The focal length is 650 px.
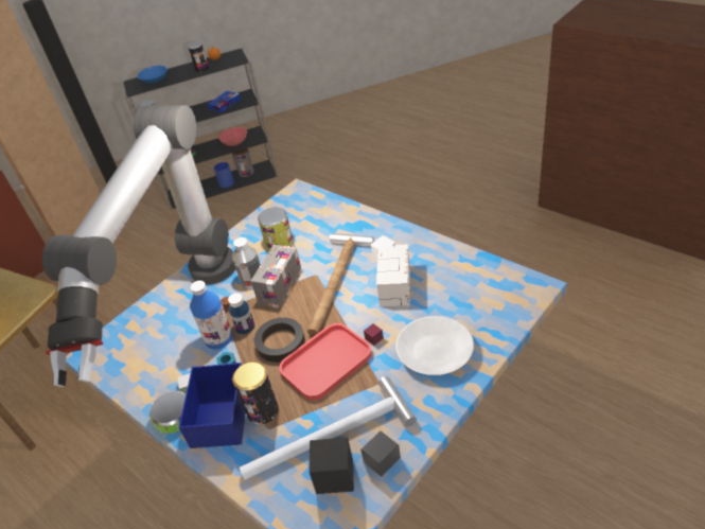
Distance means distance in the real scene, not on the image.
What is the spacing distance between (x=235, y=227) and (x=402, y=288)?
1.865 feet

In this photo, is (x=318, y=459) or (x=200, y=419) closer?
(x=318, y=459)

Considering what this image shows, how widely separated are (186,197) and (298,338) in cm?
41.3

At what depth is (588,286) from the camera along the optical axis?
101.74 inches

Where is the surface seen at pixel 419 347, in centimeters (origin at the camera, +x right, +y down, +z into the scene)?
(14.1, 17.5, 137.1)

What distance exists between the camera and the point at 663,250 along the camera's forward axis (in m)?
2.68

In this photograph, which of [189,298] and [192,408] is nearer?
[192,408]

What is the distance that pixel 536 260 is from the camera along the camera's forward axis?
8.961 feet

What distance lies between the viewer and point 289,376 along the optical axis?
1.36 m

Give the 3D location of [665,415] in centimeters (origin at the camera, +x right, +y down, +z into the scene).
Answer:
(101.5, 48.9, 212.7)

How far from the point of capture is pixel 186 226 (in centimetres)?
152.2

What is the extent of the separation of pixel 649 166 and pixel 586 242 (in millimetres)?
405

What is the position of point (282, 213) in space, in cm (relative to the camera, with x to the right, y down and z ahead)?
(-17.4, -12.6, 160.4)

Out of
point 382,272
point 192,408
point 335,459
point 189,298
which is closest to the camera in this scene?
point 335,459

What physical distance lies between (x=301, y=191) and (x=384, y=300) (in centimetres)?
53.6

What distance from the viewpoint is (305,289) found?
1.55m

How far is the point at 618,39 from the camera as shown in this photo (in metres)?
2.30

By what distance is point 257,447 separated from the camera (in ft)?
4.07

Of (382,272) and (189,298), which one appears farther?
(189,298)

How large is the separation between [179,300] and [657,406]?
5.203ft

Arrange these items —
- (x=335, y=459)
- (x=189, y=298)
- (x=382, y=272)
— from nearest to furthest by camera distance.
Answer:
(x=335, y=459) < (x=382, y=272) < (x=189, y=298)

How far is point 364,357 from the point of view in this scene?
135.2cm

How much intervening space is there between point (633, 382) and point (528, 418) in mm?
390
